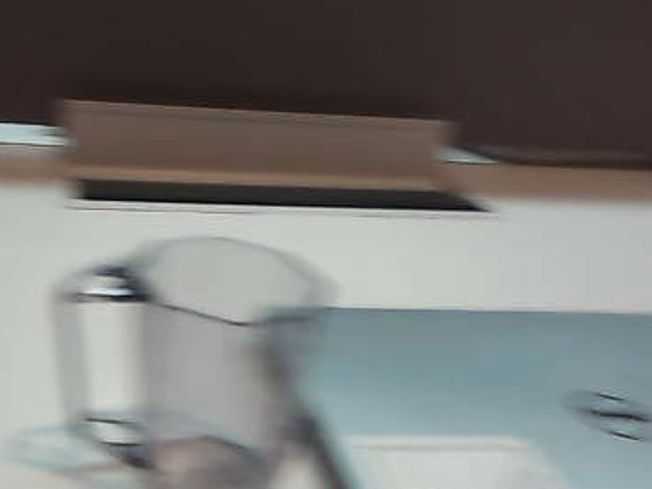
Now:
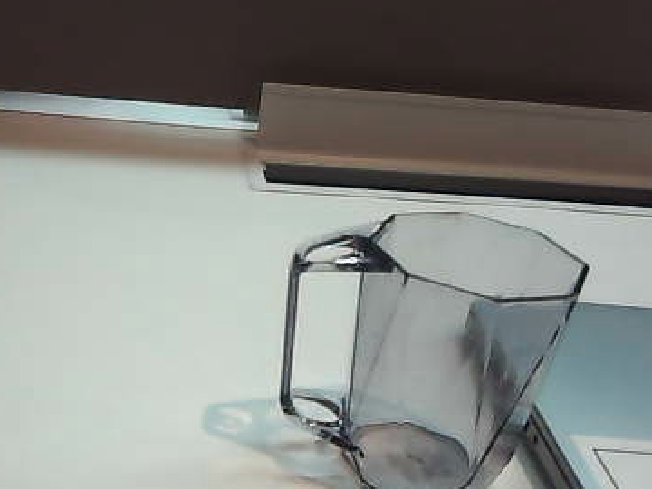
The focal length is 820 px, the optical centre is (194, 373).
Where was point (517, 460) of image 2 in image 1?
[300, 464]
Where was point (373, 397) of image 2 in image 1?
[168, 415]
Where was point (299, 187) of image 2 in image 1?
[113, 204]
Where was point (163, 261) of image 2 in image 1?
out of view
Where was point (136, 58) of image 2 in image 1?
out of view
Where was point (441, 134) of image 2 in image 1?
[245, 147]
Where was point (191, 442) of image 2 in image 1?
out of view
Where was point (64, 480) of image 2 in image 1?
out of view
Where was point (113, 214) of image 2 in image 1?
out of view
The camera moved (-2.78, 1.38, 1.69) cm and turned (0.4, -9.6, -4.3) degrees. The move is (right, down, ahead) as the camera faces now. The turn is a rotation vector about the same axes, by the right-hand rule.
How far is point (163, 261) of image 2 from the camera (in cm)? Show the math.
In image 1: out of view, so can't triangulate
Depth ≈ 51.2 cm
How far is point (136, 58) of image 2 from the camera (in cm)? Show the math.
In image 1: out of view, so can't triangulate
Depth ≈ 71.8 cm
